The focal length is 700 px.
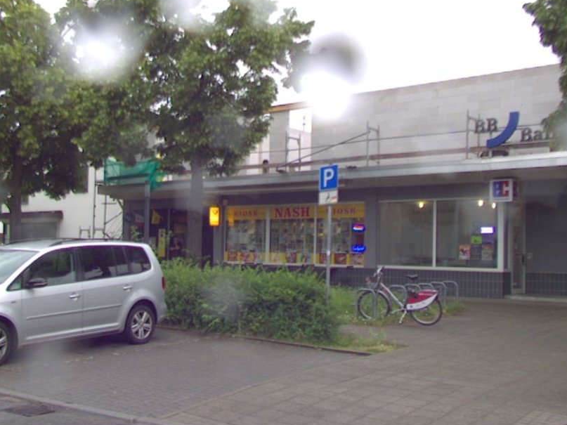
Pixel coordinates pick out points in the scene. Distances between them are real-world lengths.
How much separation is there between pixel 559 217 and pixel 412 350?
12340mm

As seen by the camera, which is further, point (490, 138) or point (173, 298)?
point (490, 138)

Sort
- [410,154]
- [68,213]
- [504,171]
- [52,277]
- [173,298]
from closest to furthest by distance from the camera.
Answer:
1. [52,277]
2. [173,298]
3. [504,171]
4. [410,154]
5. [68,213]

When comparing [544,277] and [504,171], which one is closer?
[504,171]

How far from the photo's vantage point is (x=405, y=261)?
78.2 ft

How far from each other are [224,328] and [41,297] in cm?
355

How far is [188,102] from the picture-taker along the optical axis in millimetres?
17877

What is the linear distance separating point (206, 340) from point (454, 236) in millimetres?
11815

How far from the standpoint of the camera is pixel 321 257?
78.7ft

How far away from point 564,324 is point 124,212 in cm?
2477

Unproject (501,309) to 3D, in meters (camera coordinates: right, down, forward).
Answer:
(5.26, 2.31, 17.53)

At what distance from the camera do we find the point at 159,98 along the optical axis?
20.4m

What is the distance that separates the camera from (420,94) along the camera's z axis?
2171 cm

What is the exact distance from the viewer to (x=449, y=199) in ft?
70.5

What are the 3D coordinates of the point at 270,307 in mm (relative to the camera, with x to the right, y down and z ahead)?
(-243, 1555, 11808)

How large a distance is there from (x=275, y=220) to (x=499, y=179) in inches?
328

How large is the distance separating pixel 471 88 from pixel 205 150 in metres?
8.39

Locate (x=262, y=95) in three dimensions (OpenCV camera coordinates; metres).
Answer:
(-0.53, -2.72, 16.96)

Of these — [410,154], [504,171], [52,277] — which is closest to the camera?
[52,277]

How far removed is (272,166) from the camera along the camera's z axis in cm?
2382

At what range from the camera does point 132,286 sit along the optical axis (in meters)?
10.8

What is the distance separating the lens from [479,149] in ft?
64.8

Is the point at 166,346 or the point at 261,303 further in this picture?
the point at 261,303
